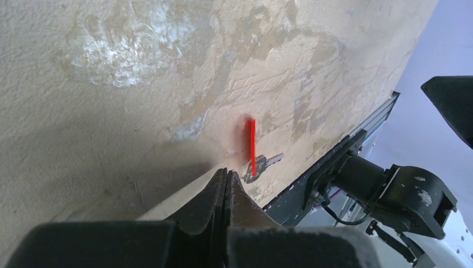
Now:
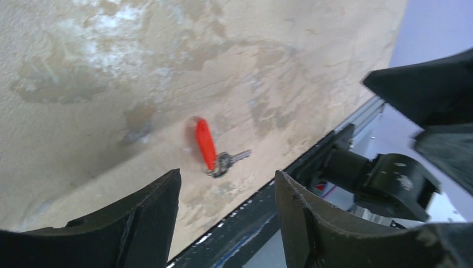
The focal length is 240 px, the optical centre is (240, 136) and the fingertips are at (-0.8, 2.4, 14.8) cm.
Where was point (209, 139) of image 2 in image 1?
[253, 140]
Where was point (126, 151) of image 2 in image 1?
[172, 152]
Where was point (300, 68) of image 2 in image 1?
[343, 68]
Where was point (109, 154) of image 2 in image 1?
[153, 155]
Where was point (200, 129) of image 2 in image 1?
[248, 128]
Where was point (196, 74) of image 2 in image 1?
[258, 64]
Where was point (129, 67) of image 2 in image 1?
[196, 46]
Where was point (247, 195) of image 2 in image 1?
[268, 200]
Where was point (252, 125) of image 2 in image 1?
[291, 126]
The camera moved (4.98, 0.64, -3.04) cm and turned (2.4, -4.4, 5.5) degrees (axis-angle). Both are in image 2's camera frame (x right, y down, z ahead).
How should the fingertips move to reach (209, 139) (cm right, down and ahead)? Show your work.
Match in image 1: (253, 140)
Lens distortion: small
Without the rotation = (253, 140) rotated by (-2.4, 4.4, -5.5) degrees = (272, 148)
Parallax in x = 272 - 209 = 63 px
Pixels from centre = 272 - 240 = 32 px
Depth = (focal length × move right - pixels from centre × move ahead) / parallax = (240 × 4.98 - 32 × (-3.04)) / 63 = (1195.2 - (-97.28)) / 63 = 1292.48 / 63 = 20.5 cm
Right of the camera = (x - centre x) × depth / focal length = (209 - 240) × 20.5 / 240 = -2.6 cm
Down from the camera = (y - centre y) × depth / focal length = (139 - 136) × 20.5 / 240 = 0.3 cm
Offset = (right, down, depth) - fingertips = (-2.6, 0.3, 20.5) - (-0.8, 2.4, 14.8) = (-1.8, -2.1, 5.7) cm
Between the fingers? no
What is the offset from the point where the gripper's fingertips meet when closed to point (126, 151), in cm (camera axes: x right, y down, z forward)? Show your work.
Match in image 1: (172, 152)
Lens distortion: small
Without the rotation = (172, 152) rotated by (-2.4, 4.4, -5.5) degrees = (194, 167)
Parallax in x = 194 - 126 = 68 px
Pixels from centre = 194 - 240 = -46 px
Depth = (focal length × move right - pixels from centre × move ahead) / parallax = (240 × 4.98 - (-46) × (-3.04)) / 68 = (1195.2 - 139.84) / 68 = 1055.36 / 68 = 15.5 cm
Right of the camera = (x - centre x) × depth / focal length = (126 - 240) × 15.5 / 240 = -7.4 cm
Down from the camera = (y - centre y) × depth / focal length = (151 - 136) × 15.5 / 240 = 1.0 cm
Offset = (right, down, depth) - fingertips = (-7.4, 1.0, 15.5) - (-0.8, 2.4, 14.8) = (-6.6, -1.4, 0.7) cm
Between the fingers? no
